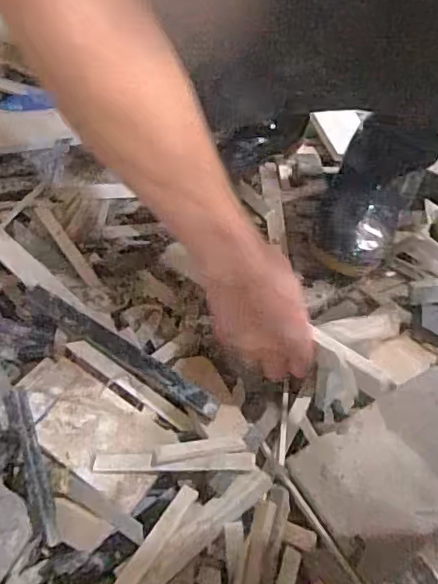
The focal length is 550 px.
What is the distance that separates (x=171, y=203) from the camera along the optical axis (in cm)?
35.7

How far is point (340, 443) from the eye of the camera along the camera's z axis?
1.578ft

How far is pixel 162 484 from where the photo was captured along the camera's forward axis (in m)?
0.474

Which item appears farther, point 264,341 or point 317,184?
point 317,184

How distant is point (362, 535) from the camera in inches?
17.34

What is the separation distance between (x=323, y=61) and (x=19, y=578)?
50.0 cm

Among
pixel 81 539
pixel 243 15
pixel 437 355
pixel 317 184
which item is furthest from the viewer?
pixel 317 184

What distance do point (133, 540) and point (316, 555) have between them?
14.3 cm

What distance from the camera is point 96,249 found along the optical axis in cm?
60.8

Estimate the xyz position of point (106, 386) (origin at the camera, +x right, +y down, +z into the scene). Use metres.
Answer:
(-0.103, 0.084, 0.499)

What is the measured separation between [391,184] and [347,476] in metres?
0.346

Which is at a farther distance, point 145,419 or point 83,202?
point 83,202

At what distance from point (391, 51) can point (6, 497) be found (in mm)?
488

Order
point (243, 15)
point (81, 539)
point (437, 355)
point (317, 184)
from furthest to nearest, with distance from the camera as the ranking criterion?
point (317, 184) > point (437, 355) > point (243, 15) > point (81, 539)

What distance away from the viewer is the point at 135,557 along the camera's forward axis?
1.373 feet

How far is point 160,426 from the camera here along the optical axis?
489 mm

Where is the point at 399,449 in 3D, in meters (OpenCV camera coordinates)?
(0.150, 0.130, 0.471)

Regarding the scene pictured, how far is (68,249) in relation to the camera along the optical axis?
573 mm

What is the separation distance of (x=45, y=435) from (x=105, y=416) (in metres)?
0.052

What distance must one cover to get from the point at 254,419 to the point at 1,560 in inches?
9.08

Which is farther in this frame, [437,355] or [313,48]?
[437,355]

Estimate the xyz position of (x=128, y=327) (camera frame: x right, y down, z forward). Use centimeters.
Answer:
(-8.9, 3.4, 53.6)

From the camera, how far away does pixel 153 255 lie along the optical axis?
602mm
